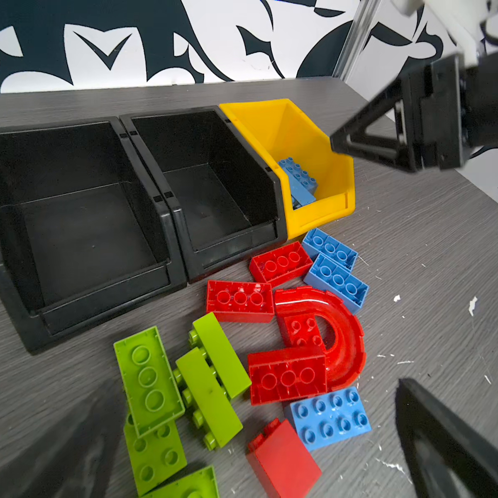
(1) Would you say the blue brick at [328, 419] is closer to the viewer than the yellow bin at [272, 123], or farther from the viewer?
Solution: closer
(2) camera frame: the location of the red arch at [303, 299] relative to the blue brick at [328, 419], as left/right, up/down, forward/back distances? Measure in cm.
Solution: left: 0.9 cm, up: 7.8 cm, forward: 6.5 cm
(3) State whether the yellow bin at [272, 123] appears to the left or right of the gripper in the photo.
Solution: right
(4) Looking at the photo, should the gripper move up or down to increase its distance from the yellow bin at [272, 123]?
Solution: down
